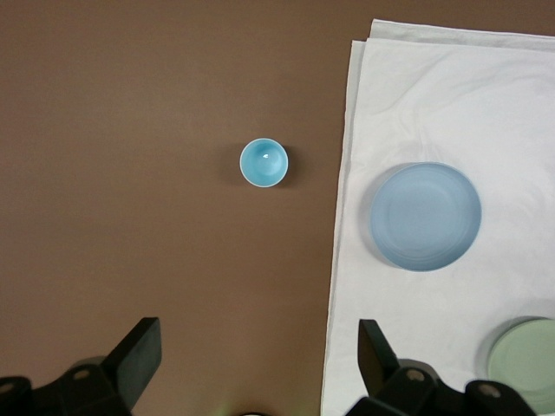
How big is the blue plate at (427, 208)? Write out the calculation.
True span ≈ 19.8 cm
Opposite edges: (370, 217), (480, 217)
Span in the image = 480 − 370 = 110 px
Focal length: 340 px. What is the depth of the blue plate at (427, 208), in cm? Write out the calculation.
Distance from the camera = focal length × true span / span in the image = 340 × 19.8 / 110 = 61.2 cm
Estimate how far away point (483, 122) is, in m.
0.584
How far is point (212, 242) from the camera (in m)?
0.638
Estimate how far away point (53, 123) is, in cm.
61.3
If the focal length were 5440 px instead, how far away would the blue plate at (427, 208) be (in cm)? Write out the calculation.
Distance from the camera = focal length × true span / span in the image = 5440 × 19.8 / 110 = 979.2 cm
